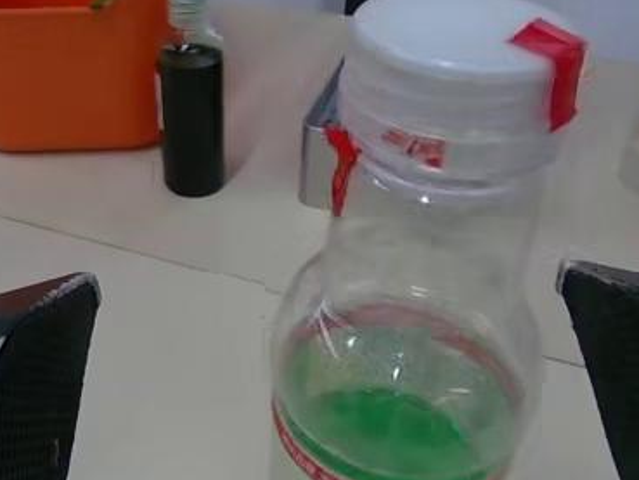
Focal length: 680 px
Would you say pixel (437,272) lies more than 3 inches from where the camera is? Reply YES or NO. YES.
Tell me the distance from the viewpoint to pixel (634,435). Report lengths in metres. 0.086 metres.
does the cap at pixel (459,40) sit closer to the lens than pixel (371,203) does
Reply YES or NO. YES.
